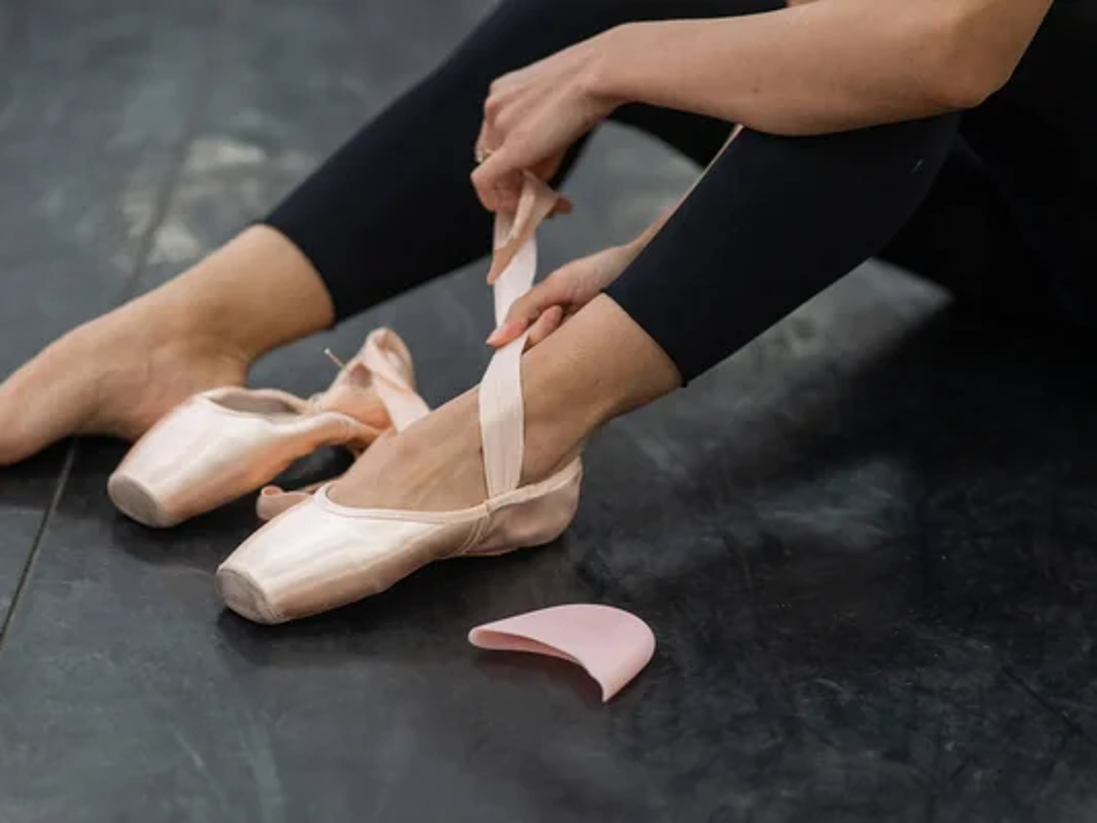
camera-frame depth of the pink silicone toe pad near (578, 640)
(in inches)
58 inches
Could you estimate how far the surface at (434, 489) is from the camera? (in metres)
1.51 metres
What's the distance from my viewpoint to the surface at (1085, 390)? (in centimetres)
181 centimetres
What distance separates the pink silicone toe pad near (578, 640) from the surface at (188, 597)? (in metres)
0.22 metres
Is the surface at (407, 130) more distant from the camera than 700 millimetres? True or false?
true
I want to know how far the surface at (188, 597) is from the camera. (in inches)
60 inches
